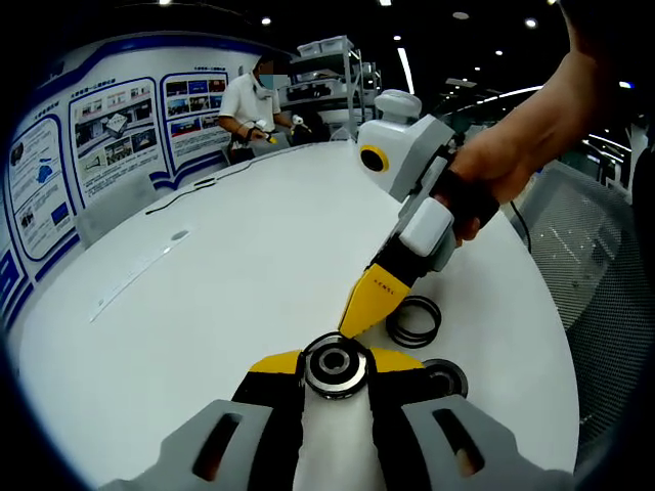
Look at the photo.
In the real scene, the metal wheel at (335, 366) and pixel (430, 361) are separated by 6.3cm, point to point.
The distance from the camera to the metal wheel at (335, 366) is 12.4cm.
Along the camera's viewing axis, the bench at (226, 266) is 25.7cm out.
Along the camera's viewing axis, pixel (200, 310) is 19.3cm out.
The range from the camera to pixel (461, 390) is 9.3cm.
